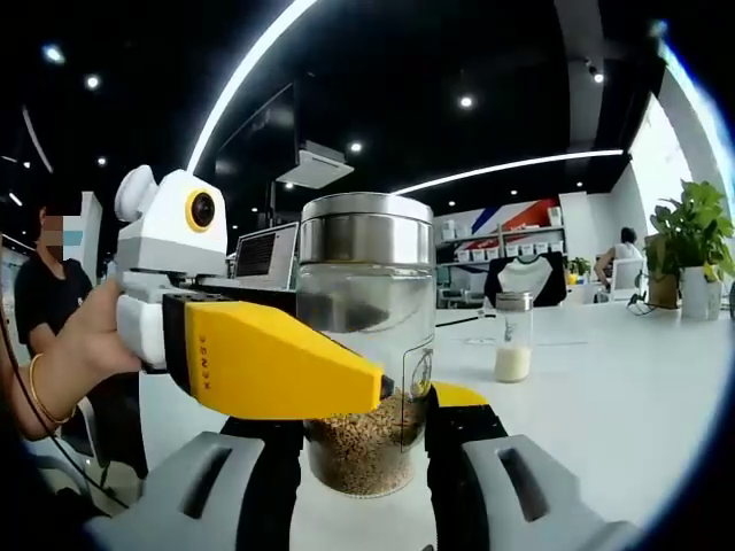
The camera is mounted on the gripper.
the spot at pixel (569,214)/the spot at pixel (440,235) farther from lens	The spot at pixel (440,235)
depth at the spot at pixel (231,247)	5.70m
further back: the spot at pixel (464,330) or the spot at pixel (329,99)	The spot at pixel (329,99)
